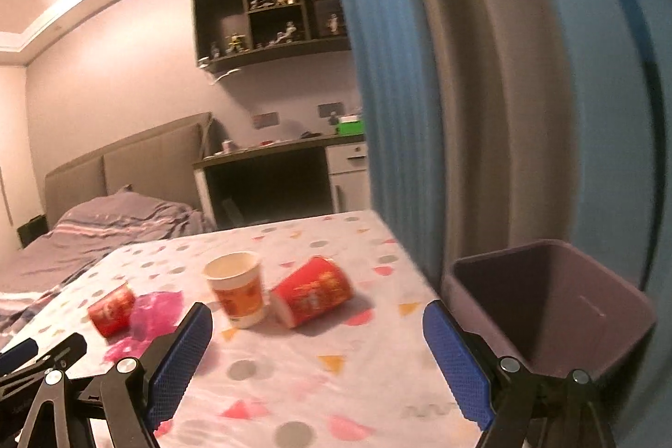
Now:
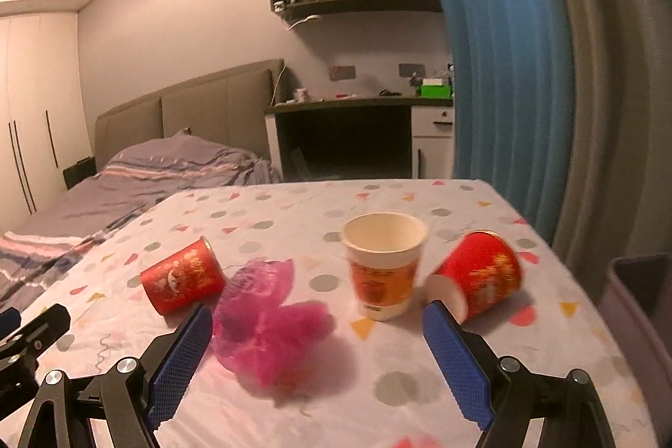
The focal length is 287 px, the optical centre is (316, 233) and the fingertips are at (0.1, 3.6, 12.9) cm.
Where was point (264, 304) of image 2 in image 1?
[150, 315]
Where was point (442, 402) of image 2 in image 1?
[272, 378]
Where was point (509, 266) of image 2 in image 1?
[334, 279]
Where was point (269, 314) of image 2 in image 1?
[155, 323]
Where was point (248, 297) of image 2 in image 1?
[142, 311]
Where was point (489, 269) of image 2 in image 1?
[312, 283]
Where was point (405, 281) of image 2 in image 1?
[247, 298]
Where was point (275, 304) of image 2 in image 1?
[160, 317]
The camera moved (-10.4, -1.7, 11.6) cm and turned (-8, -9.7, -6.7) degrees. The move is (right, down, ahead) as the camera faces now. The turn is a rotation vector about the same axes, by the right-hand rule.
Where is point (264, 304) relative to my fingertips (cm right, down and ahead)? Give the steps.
In image 1: (150, 315)
Lens distortion: too large to triangulate
Depth ~ 17.8 cm
Right of the camera ~ -3.3 cm
Down from the camera ~ 4.6 cm
Offset = (right, down, depth) - fingertips = (-3.3, 4.6, 17.8) - (0.1, 3.6, 12.9) = (-3.4, 1.0, 4.9) cm
Would closing now pinch that exact spot? no
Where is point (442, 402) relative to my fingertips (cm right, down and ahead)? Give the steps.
In image 1: (272, 378)
Lens distortion: too large to triangulate
Depth ~ 16.4 cm
Right of the camera ~ 9.0 cm
Down from the camera ~ 12.1 cm
Offset = (right, down, depth) - fingertips = (9.0, 12.1, 16.4) - (0.1, 3.6, 12.9) = (8.9, 8.5, 3.5) cm
Would closing now pinch that exact spot? no
